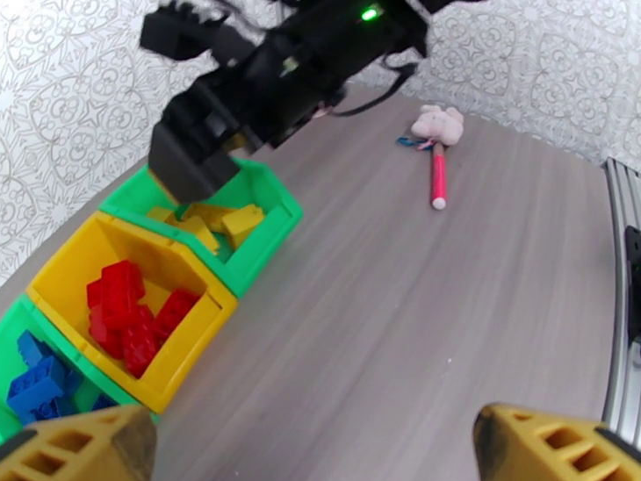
1. Someone wants to drag the yellow lego seen at (x=240, y=223) to the blue lego seen at (x=42, y=384). Do they drag it right or left in the picture?
left
2. Okay, so there's the yellow lego seen at (x=240, y=223). Is the blue lego seen at (x=42, y=384) closer to the camera than that, or farther?
closer
3. Image question: is the yellow lego seen at (x=240, y=223) up or down from the blue lego seen at (x=42, y=384)?
up
